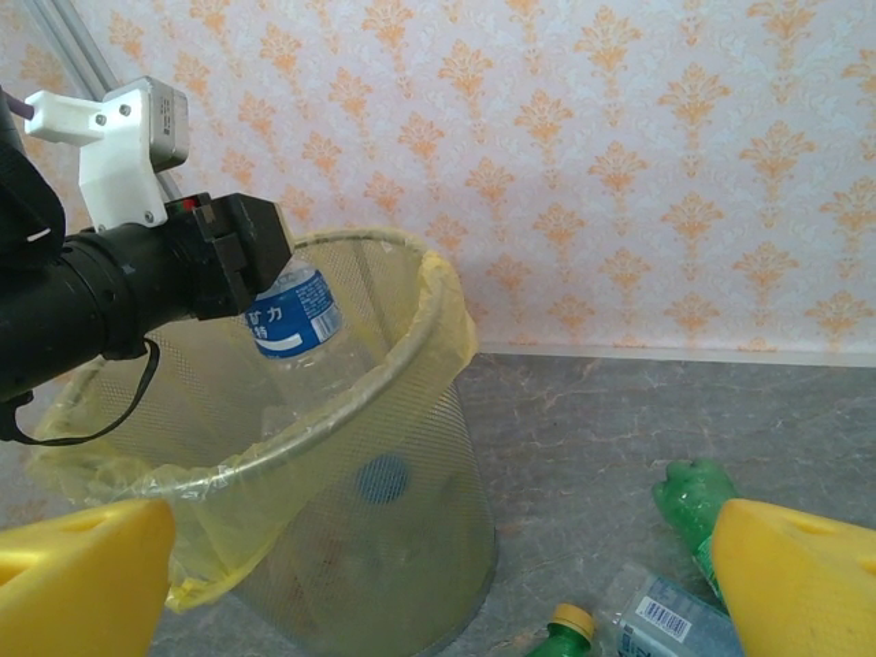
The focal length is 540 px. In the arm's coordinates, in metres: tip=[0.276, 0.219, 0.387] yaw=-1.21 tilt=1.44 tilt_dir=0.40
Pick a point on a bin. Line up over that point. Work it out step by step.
Bin: pixel (355, 452)
Going straight down, the gripper lands: below the picture
Offset right in the picture ≈ -0.081 m
Offset up in the picture ≈ 0.137 m
Picture right, in the arm's axes = (cos(yaw), sin(yaw)) = (cos(-1.21), sin(-1.21)) = (0.353, -0.936)
Picture up, in the arm's axes = (-sin(yaw), cos(yaw)) = (0.936, 0.353)
Move = offset right * picture right + offset up * picture up = -0.081 * (0.353, -0.936) + 0.137 * (0.936, 0.353) = (0.100, 0.124) m
Goal = tip + move = (0.276, 0.219) + (0.100, 0.124) = (0.376, 0.343) m
Length of the move = sqrt(0.100^2 + 0.124^2) = 0.159 m
Lined up before moving (within 0.02 m)? 0.159 >= 0.02, so no
